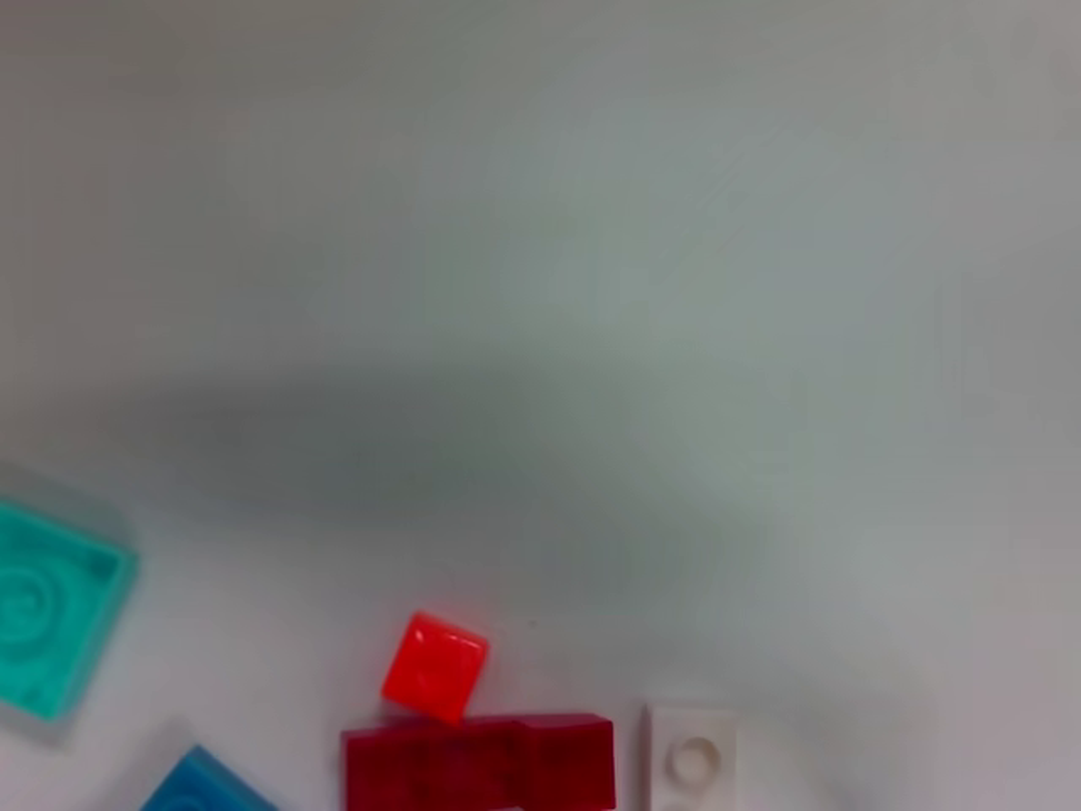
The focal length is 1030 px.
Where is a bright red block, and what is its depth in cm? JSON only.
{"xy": [434, 664], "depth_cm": 19.2}
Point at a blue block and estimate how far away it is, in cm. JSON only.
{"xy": [195, 786], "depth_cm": 18.7}
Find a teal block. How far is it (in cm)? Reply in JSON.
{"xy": [51, 617], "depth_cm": 19.1}
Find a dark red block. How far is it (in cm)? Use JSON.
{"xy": [477, 766], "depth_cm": 18.9}
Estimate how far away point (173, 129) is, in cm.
20.6
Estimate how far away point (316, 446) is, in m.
0.201
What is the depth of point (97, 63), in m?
0.207
